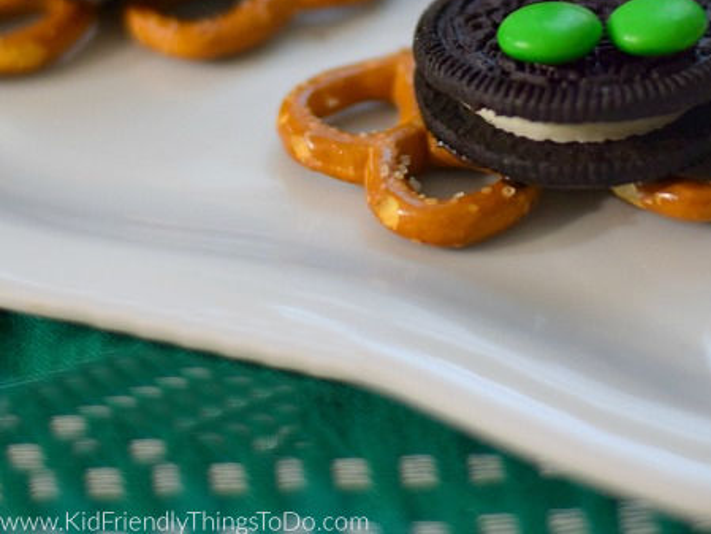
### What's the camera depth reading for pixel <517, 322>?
Roughly 0.25m.

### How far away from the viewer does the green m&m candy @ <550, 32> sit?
0.26m or so.

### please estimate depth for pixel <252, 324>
Close to 0.25m.

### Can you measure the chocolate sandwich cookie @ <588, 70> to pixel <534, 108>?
My estimate is 0.01m.

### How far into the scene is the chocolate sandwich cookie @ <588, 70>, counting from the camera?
Estimated at 0.26m.

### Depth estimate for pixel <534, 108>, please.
That's 0.26m.

